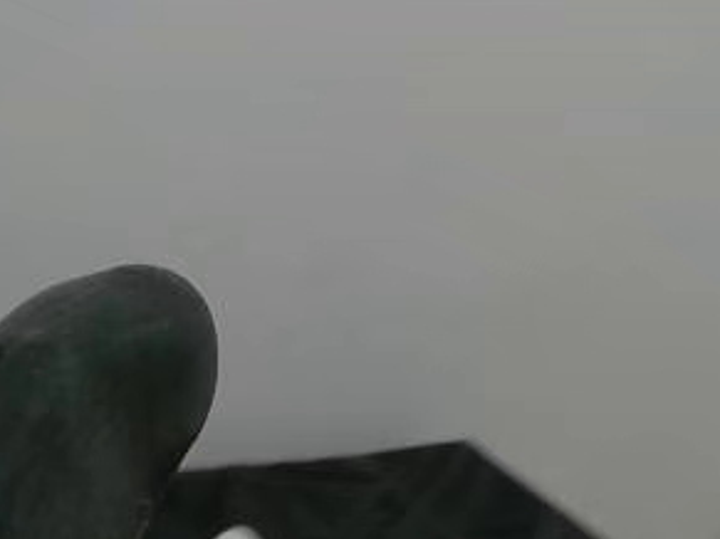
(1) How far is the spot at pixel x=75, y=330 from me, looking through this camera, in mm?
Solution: 80 mm
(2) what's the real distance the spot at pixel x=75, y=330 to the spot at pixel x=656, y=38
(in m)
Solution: 0.799 m
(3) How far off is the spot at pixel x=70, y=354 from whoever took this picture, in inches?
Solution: 3.0 in
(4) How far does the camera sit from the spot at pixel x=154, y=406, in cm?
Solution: 8.8 cm
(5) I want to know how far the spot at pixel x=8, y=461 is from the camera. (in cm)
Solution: 6.6 cm
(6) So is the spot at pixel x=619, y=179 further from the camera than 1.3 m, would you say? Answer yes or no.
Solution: no
